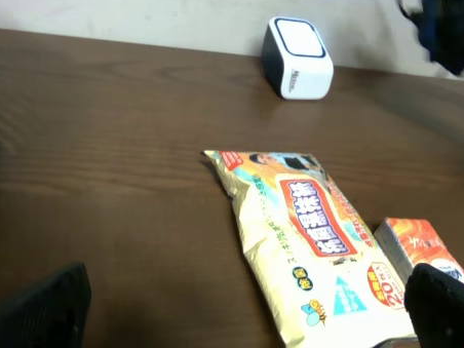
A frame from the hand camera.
| the yellow snack bag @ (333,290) alignment move from the gripper axis | right 2 in, down 4 in |
| fingertip plane to the yellow snack bag | 4 in |
